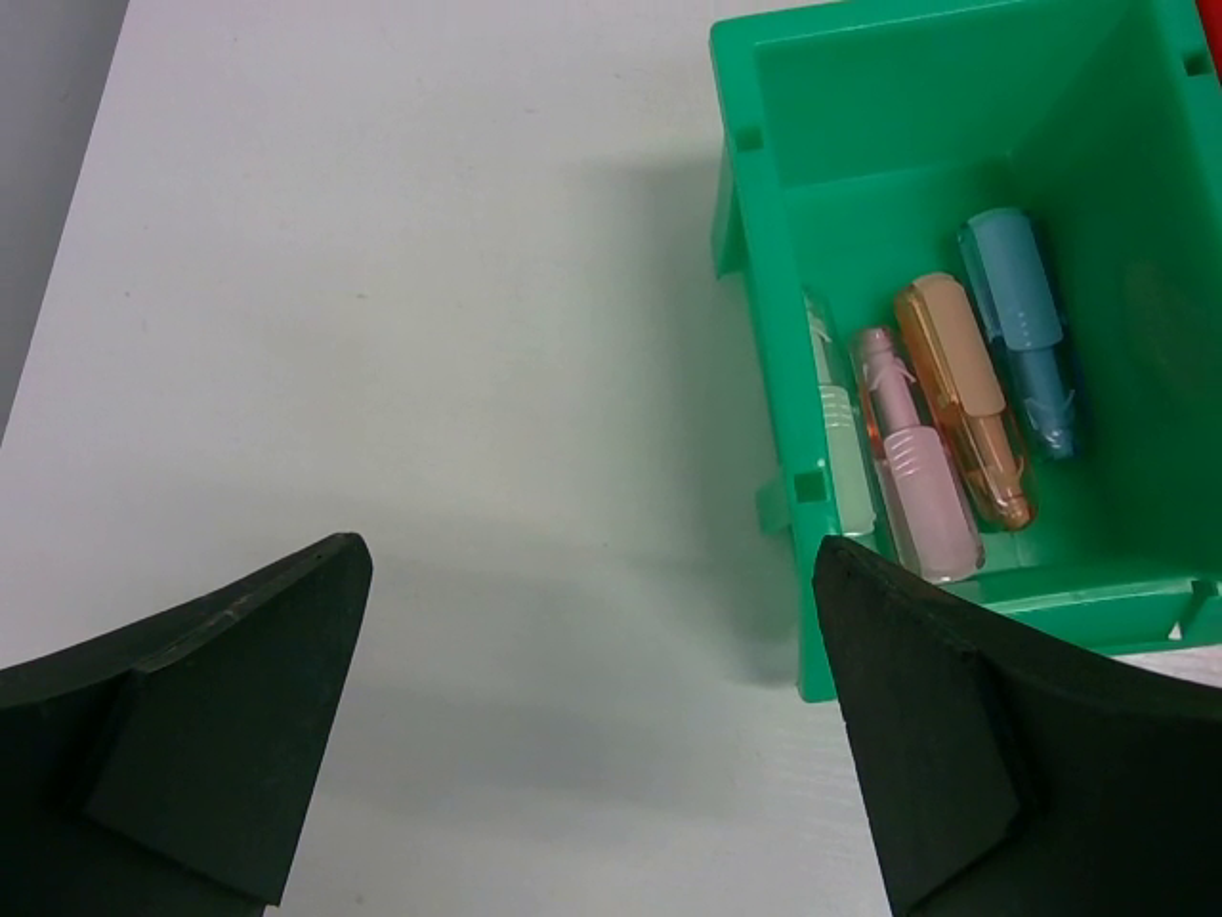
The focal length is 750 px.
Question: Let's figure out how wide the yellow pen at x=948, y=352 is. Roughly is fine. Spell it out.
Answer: twenty-two millimetres

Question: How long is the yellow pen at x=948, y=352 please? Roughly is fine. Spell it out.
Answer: eighty-four millimetres

